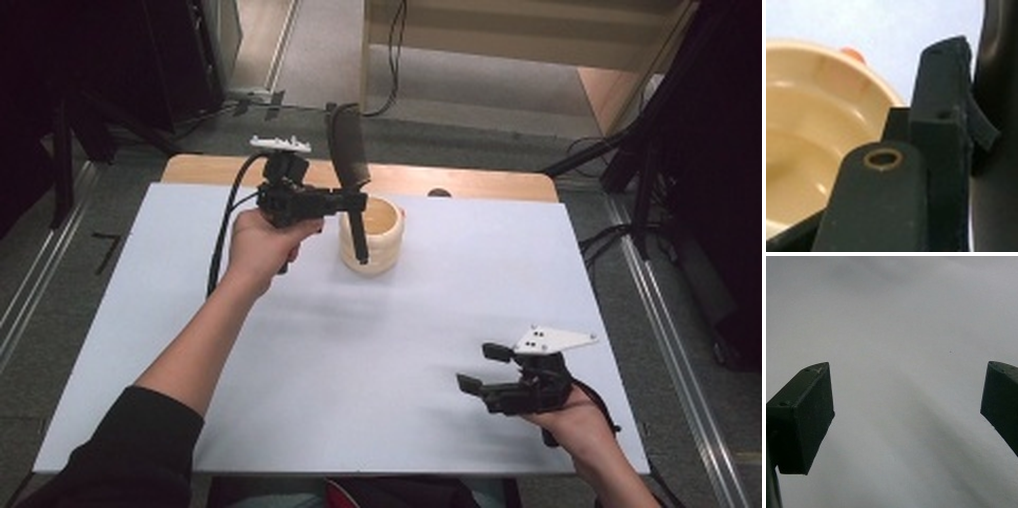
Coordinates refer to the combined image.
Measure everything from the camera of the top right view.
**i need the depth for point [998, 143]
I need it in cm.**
9.1

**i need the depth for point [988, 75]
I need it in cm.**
8.8

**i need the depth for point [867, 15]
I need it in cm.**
39.7

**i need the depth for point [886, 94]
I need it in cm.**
22.3

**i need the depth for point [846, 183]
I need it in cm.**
7.1

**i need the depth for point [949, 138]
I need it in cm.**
7.9

